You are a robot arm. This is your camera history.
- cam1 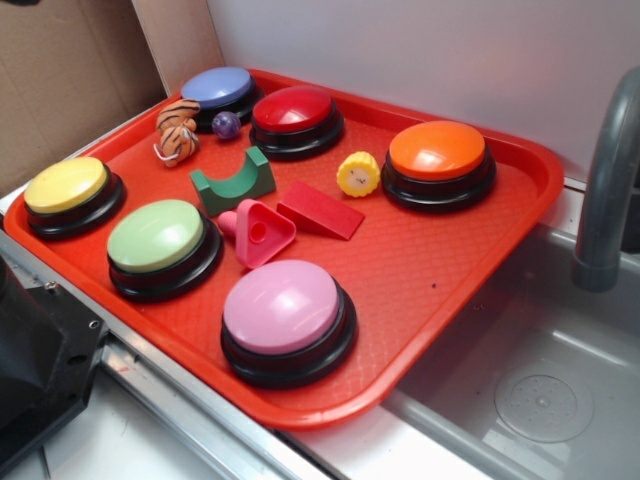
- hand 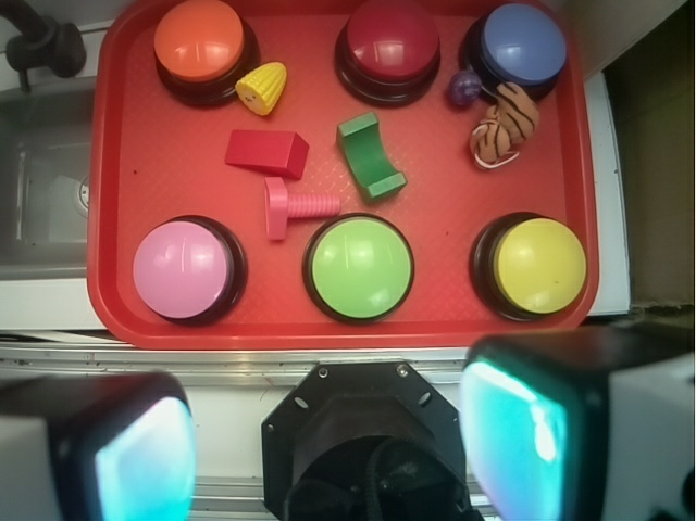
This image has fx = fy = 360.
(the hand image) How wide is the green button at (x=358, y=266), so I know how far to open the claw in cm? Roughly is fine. approximately 8 cm
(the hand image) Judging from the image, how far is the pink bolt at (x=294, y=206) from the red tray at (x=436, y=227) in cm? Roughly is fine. approximately 12 cm
